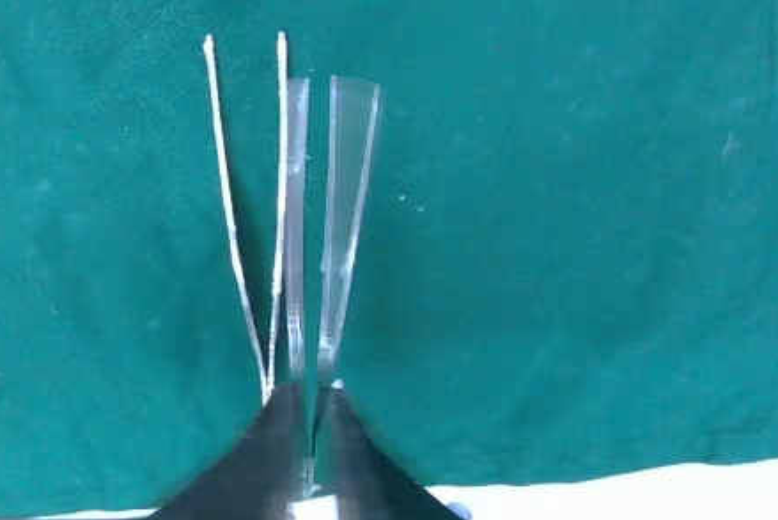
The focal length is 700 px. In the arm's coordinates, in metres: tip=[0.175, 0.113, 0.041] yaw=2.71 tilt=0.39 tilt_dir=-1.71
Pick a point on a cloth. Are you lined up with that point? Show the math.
Cloth: at (612, 279)
Where the gripper would land: (324, 344)
Error right in the image: about 0.066 m
Error up in the image: about 0.020 m
Image right, in the arm's axes = (cos(yaw), sin(yaw)) = (cos(2.71), sin(2.71)) = (-0.908, 0.418)
Image up, in the arm's axes = (-sin(yaw), cos(yaw)) = (-0.418, -0.908)
Move = error right * image right + error up * image up = 0.066 * (-0.908, 0.418) + 0.020 * (-0.418, -0.908) = (-0.068, 0.009) m
Target = tip + move = (0.175, 0.113) + (-0.068, 0.009) = (0.107, 0.122) m
Distance to move = sqrt((-0.068)^2 + 0.009^2) = 0.069 m
Lined up (within 0.02 m)? 0.069 >= 0.02, so no
